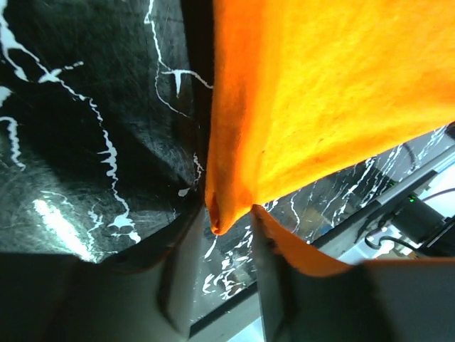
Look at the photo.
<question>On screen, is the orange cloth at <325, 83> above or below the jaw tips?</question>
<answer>In the photo, the orange cloth at <325, 83> is above the jaw tips.</answer>
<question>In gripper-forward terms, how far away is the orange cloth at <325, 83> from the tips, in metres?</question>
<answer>The forward offset of the orange cloth at <325, 83> from the gripper's fingertips along the tool axis is 0.032 metres.</answer>
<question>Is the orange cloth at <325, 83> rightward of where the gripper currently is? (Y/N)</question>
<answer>Y</answer>
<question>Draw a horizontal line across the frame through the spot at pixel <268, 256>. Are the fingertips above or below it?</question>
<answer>The fingertips appear above the spot at pixel <268, 256> in the frame.</answer>
